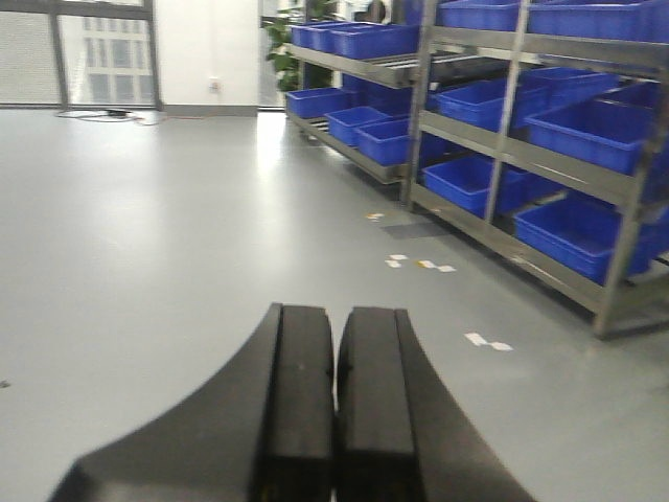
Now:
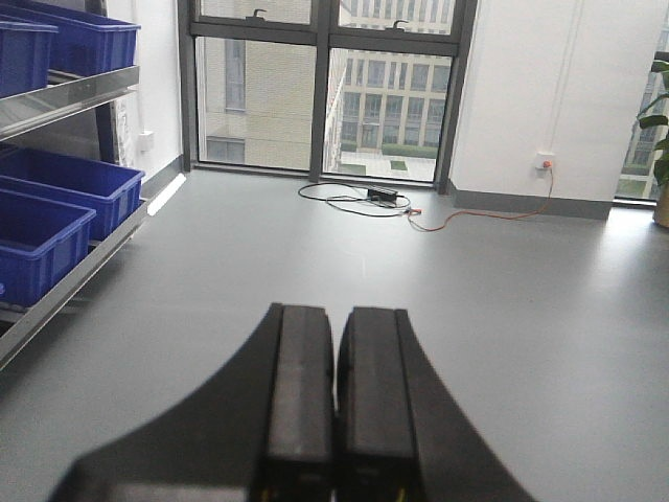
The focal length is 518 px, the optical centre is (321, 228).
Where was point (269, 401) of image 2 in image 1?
on the gripper
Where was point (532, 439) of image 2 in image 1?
[527, 432]
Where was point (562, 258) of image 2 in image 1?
hidden
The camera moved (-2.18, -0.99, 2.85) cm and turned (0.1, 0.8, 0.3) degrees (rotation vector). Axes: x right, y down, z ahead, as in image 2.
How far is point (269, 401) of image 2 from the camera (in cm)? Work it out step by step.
Same point in image 1: it moves with the camera, so can't triangulate
Depth ≈ 9.0 cm
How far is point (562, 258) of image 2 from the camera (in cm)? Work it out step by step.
Same point in image 1: hidden, so can't triangulate
Depth ≈ 238.9 cm
